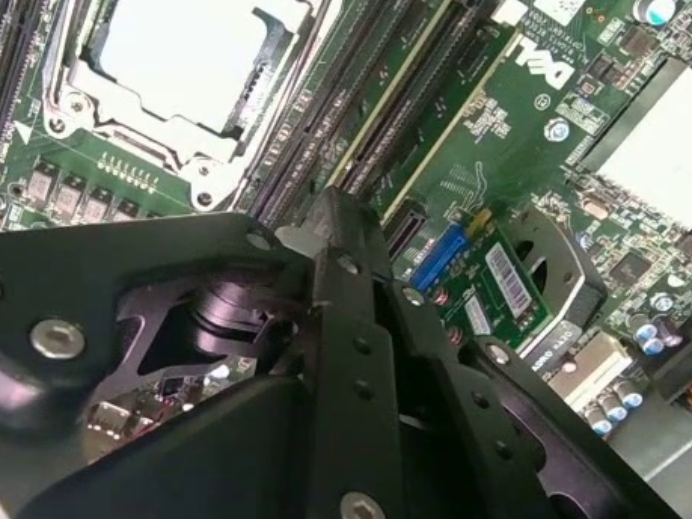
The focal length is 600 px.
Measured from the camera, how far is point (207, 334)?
0.363ft

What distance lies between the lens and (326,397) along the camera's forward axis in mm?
81

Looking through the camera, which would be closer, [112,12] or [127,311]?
[127,311]

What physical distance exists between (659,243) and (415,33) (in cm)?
12.3

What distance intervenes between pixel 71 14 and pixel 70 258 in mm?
128

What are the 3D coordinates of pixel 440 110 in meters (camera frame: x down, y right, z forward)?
(-0.045, 0.028, 0.183)

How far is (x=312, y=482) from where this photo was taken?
66 millimetres

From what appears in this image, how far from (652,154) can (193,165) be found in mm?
153

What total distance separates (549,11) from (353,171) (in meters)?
0.078

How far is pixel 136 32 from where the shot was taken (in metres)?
0.177

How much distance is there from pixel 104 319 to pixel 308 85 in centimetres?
13.4

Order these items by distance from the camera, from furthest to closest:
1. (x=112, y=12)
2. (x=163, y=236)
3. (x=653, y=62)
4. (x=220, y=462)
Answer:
(x=653, y=62)
(x=112, y=12)
(x=163, y=236)
(x=220, y=462)

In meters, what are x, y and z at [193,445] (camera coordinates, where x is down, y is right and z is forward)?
(0.022, -0.018, 0.071)

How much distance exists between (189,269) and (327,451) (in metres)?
0.043

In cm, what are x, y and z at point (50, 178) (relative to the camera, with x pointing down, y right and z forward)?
(-2.9, -10.5, 20.4)

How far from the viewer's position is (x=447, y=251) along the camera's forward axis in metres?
0.219

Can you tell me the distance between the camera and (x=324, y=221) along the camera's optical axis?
0.157m

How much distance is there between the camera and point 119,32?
0.177 m

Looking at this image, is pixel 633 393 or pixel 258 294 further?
pixel 633 393

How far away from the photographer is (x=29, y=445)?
0.067 m

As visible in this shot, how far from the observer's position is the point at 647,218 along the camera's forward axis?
0.226 meters

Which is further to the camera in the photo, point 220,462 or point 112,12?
point 112,12

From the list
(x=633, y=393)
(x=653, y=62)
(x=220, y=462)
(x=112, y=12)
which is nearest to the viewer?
(x=220, y=462)
